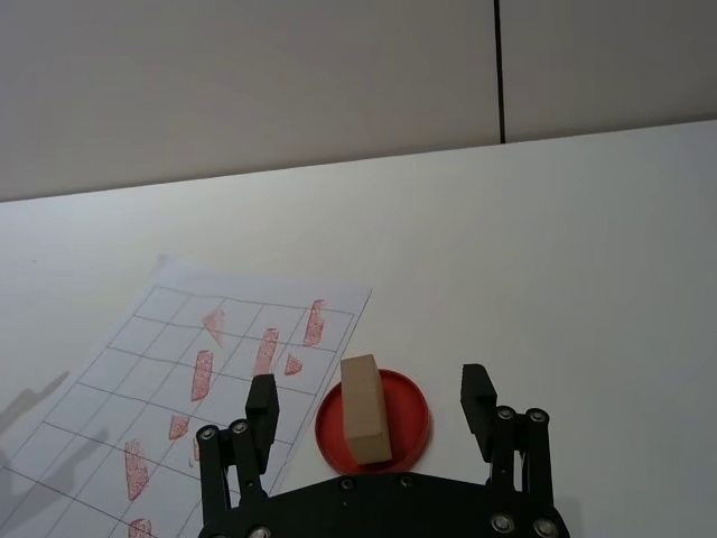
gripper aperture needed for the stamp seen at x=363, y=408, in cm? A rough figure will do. ~2 centimetres
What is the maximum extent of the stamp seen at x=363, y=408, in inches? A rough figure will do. ~2 inches
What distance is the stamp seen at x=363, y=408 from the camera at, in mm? ~212 millimetres
